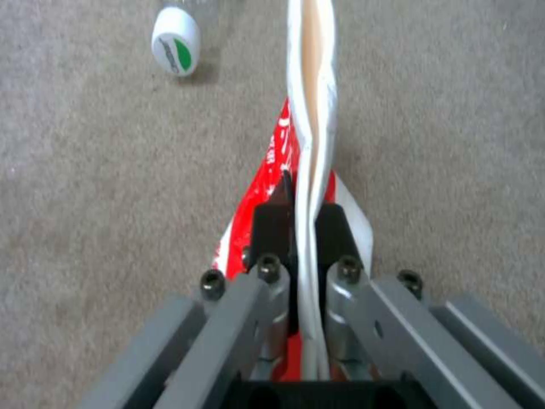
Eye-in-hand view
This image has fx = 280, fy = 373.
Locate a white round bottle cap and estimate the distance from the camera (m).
[175, 40], 0.189 metres

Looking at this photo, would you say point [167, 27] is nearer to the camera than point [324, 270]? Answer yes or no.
No

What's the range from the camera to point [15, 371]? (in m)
0.151 metres

